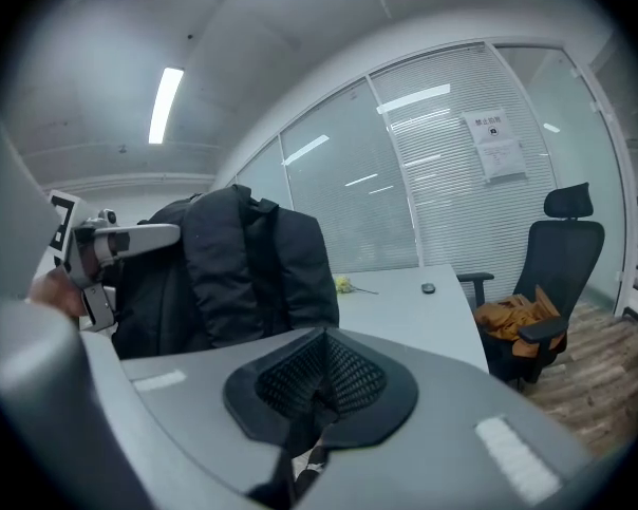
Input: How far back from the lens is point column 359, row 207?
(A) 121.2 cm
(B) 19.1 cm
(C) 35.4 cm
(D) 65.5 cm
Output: A
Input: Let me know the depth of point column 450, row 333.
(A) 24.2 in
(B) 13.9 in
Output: B
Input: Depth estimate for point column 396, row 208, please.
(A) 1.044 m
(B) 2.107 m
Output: A
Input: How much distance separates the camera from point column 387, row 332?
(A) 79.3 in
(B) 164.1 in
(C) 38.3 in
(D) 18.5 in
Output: D
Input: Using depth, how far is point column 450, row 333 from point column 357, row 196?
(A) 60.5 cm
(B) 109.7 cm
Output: B
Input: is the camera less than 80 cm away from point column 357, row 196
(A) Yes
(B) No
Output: B
